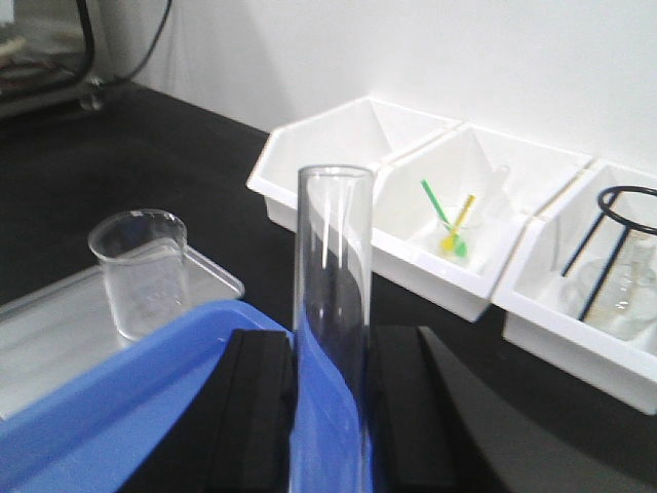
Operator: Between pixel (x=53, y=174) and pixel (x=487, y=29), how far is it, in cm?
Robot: 63.1 centimetres
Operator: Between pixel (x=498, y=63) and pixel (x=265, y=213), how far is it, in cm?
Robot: 34.3 centimetres
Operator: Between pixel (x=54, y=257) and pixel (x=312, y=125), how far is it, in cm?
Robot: 33.9 centimetres
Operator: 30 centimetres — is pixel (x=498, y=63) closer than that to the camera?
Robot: No
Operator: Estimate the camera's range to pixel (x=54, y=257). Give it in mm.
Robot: 581 millimetres
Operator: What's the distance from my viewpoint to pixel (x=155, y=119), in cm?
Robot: 96.6 centimetres
